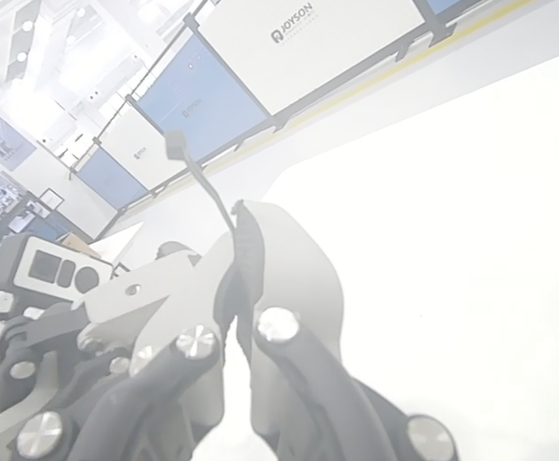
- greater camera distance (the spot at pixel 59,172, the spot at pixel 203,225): The spot at pixel 59,172
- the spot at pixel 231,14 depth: 2776 mm
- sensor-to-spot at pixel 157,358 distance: 84 mm
